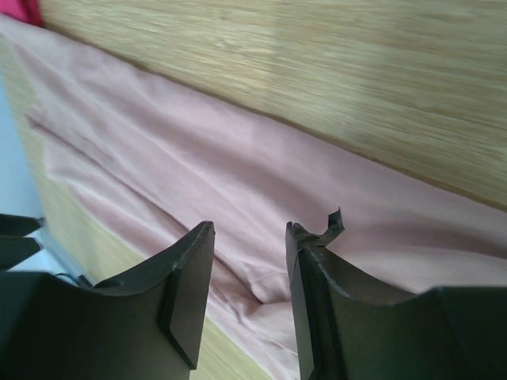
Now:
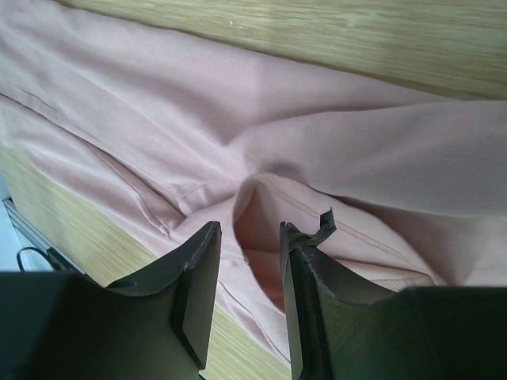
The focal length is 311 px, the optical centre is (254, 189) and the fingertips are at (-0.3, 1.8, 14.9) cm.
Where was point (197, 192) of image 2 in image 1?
[276, 279]
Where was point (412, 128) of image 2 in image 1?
out of view
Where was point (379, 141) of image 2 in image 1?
out of view
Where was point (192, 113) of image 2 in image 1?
[277, 201]
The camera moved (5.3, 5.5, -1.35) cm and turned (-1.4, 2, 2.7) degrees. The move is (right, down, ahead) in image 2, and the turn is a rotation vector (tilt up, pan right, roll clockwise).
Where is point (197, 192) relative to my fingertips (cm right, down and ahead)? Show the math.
In image 1: (276, 279)
Lens distortion: small
Without the rotation = (276, 279) rotated by (1.4, -2, -2.7) degrees = (269, 270)
Shift in y = 270 − 192 = 78 px
Pixels from centre = 270 − 189 = 81 px
Depth = (focal length × move down − pixels from centre × move ahead) / shift = (311 × 5.5 − 81 × (-1.35)) / 78 = (1710.5 − (-109.35)) / 78 = 1819.85 / 78 = 23.3 cm
Right of the camera = (x − centre x) × depth / focal length = (197 − 254) × 23.3 / 311 = -4.3 cm
Down from the camera = (y − centre y) × depth / focal length = (192 − 189) × 23.3 / 311 = 0.2 cm
Offset = (right, down, depth) − fingertips = (-4.3, 0.2, 23.3) − (-0.3, 1.8, 14.9) = (-4.0, -1.6, 8.4) cm
Is that point where the fingertips would close? no
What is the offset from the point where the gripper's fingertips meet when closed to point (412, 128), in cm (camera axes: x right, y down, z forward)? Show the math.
In image 1: out of view, so can't triangulate
Depth ≈ 13.1 cm
Right of the camera = (x − centre x) × depth / focal length = (412 − 254) × 13.1 / 311 = 6.7 cm
Down from the camera = (y − centre y) × depth / focal length = (128 − 189) × 13.1 / 311 = -2.6 cm
Offset = (right, down, depth) − fingertips = (6.7, -2.6, 13.1) − (-0.3, 1.8, 14.9) = (7.0, -4.4, -1.8) cm
Is that point where the fingertips would close? no
